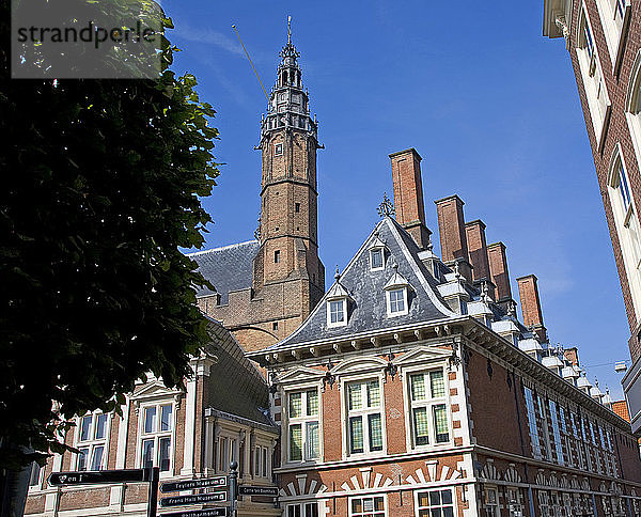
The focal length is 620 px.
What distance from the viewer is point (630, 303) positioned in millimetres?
12977

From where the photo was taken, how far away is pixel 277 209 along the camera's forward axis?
39.9 meters

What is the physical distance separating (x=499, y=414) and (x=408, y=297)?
535 cm

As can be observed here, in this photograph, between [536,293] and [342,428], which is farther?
[536,293]

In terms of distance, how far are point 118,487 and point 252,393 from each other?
643cm

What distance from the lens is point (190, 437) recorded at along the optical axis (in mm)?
19766

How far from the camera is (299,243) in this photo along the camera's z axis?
1538 inches

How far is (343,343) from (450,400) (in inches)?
161

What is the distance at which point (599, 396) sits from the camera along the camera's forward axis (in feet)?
136

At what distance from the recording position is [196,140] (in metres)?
8.92

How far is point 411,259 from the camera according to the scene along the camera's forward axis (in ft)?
79.5

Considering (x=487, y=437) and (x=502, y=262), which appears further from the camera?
(x=502, y=262)

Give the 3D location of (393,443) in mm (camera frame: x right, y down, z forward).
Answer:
(2401, 6082, 20484)

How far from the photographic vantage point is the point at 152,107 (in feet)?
26.8

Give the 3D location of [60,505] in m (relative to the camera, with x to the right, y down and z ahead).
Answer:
(-8.53, 8.11, 20.47)

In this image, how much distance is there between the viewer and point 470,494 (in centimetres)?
1884

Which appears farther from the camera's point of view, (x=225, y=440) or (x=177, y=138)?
(x=225, y=440)

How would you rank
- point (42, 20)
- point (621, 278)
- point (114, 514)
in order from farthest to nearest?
point (114, 514)
point (621, 278)
point (42, 20)

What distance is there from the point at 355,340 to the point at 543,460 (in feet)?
33.8

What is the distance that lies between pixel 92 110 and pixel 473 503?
16285 mm

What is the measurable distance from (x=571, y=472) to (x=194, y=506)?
59.3ft

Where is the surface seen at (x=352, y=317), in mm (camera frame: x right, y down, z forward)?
(1174, 2208, 23250)

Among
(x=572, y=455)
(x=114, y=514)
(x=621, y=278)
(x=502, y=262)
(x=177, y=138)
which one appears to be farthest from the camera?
(x=502, y=262)
